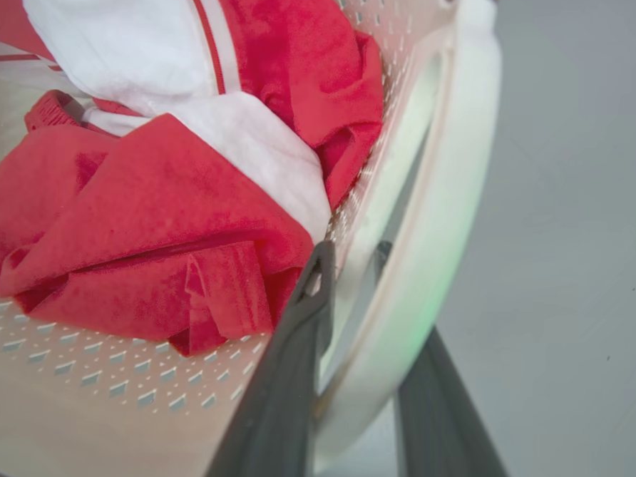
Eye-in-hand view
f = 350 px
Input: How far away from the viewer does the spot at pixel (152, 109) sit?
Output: 19.8 cm.
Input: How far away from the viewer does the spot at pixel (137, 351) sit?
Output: 18.8 cm.
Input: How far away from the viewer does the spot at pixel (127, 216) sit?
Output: 16.3 cm.
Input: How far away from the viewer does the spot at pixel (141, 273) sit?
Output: 16.9 cm.
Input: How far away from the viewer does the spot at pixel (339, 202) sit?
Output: 18.9 cm.
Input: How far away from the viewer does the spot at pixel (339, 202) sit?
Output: 18.9 cm.
